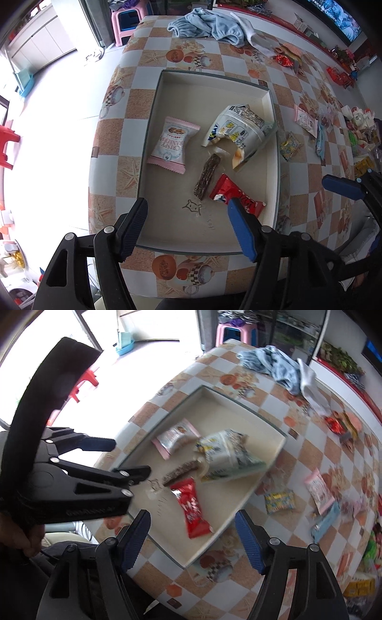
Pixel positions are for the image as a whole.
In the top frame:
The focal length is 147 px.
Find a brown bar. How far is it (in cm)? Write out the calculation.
Pixel: (208, 176)
Endpoints: (196, 197), (216, 154)
Apparent size = √((216 − 196)² + (197 − 154)²) = 47 px
Real size ≈ 7.0 cm
Distance from the camera = focal length × real size / apparent size = 147 × 7.0 / 47 = 21.9 cm
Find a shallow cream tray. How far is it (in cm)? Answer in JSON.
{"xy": [153, 124], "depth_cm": 21.5}
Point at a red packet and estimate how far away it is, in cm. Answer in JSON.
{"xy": [228, 188], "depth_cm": 20.5}
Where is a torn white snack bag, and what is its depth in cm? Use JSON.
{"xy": [239, 133], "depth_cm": 17.6}
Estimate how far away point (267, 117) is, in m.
0.238
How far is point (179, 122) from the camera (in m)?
0.219
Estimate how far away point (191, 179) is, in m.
0.219
